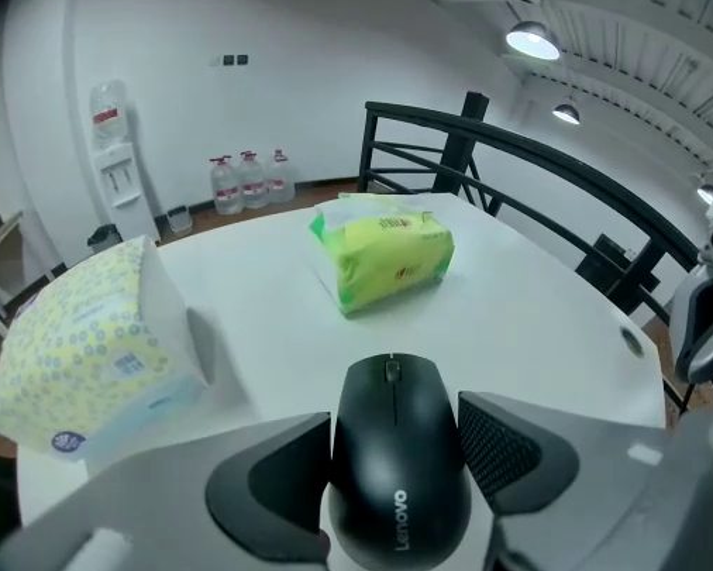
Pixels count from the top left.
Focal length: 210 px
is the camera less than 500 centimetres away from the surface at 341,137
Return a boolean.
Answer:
true
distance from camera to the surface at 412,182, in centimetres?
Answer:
Somewhere near 282.4 centimetres.
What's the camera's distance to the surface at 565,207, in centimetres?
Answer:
It's 274.1 centimetres away.
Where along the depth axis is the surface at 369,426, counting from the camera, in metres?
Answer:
Close to 0.091 metres.
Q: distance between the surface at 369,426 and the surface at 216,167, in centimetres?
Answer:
Just about 223.9 centimetres.
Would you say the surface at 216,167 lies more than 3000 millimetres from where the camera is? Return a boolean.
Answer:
false
